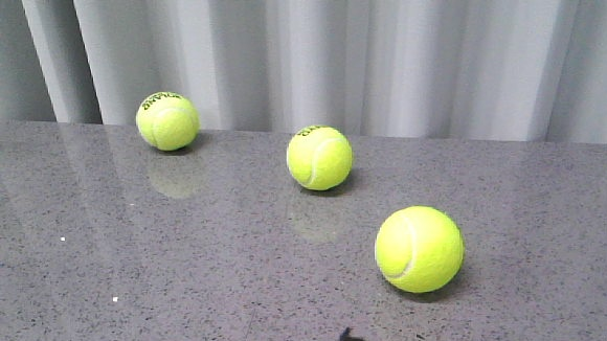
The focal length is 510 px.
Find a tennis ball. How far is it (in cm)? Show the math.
Position in the image: (420, 246)
Endpoints: (375, 249), (464, 249)
Size in pixels = 464 - 375 = 89 px
Actual size ~ 6.6 cm
Distance from the camera = focal length * actual size / size in pixels = 510 * 6.6 / 89 = 37.8 cm
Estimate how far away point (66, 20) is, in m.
0.64
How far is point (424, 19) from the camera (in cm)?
59.2
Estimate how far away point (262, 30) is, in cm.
63.4
